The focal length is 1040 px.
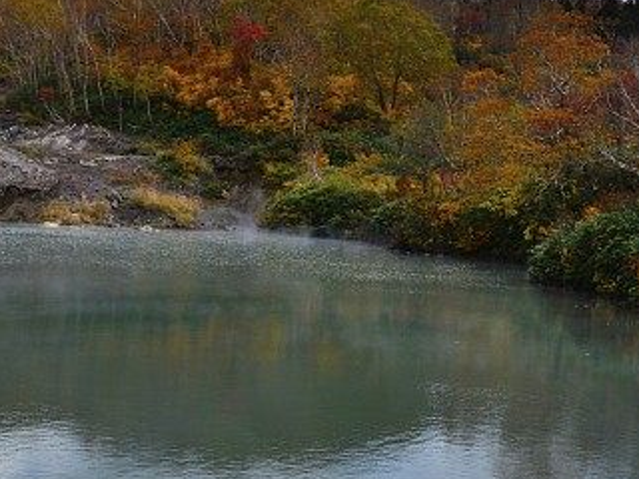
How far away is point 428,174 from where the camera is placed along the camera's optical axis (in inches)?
1280

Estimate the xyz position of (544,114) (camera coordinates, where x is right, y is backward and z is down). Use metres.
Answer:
(6.07, -27.74, -3.39)

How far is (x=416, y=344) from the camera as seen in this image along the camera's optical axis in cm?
1404

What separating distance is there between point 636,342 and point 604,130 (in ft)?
35.5

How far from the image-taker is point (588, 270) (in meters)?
20.9

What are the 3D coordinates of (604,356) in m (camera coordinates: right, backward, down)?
(3.84, -13.70, 1.58)

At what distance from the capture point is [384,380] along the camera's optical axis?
1159 cm

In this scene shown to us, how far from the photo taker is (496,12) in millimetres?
58770

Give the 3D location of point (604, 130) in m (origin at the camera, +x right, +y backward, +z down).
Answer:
(6.89, -24.65, -2.66)

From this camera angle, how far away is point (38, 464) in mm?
8092

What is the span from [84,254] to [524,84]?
666 inches

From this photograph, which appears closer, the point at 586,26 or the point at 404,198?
the point at 404,198

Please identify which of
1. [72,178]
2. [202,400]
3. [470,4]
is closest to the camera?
[202,400]

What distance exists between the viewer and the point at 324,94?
46.6 meters

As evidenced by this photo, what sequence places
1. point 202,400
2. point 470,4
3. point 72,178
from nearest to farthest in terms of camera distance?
point 202,400
point 72,178
point 470,4

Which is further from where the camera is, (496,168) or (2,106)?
(2,106)

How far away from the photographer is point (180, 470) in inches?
316

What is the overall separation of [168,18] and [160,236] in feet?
80.3

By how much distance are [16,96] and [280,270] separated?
98.6 feet

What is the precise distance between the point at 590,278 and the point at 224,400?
12488 millimetres

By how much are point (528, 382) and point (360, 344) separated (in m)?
2.77

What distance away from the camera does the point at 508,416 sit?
10.1 meters
